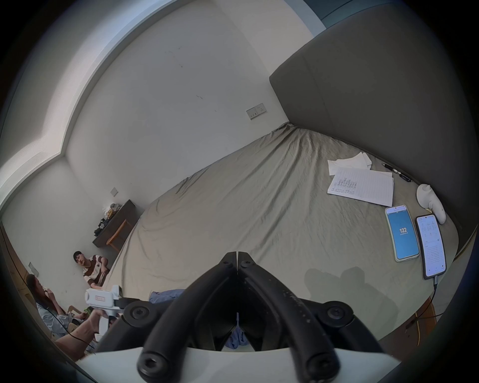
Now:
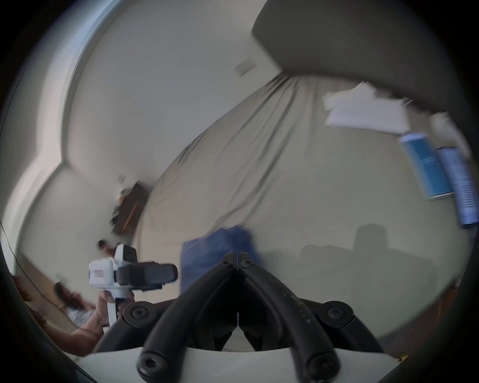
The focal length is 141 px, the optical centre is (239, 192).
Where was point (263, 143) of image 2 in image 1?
[268, 199]
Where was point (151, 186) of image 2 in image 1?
[143, 208]
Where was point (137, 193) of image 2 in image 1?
[128, 211]
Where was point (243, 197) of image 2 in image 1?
[248, 249]
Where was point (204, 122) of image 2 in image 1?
[207, 158]
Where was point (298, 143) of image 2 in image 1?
[301, 206]
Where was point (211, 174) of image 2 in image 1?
[214, 217]
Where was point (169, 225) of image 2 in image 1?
[165, 258]
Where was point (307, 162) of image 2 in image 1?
[308, 227]
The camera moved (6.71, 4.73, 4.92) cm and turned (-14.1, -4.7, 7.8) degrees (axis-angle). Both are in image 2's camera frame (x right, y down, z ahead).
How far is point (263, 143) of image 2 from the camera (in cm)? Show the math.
Match in image 1: (268, 199)
Lens distortion: small
Without the rotation = (268, 199) rotated by (14.1, 4.7, -7.8) degrees = (279, 159)
Parallax in x = 279 - 263 = 16 px
Pixels from centre = 279 - 239 = 40 px
Depth = (focal length * move right - pixels from centre * move ahead) / parallax = (141 * 6.71 - 40 * 4.92) / 16 = (946.11 - 196.8) / 16 = 749.31 / 16 = 46.8 cm
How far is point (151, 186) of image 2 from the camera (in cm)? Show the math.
Match in image 1: (143, 208)
Lens distortion: too large to triangulate
Depth by eye ~ 185.3 cm
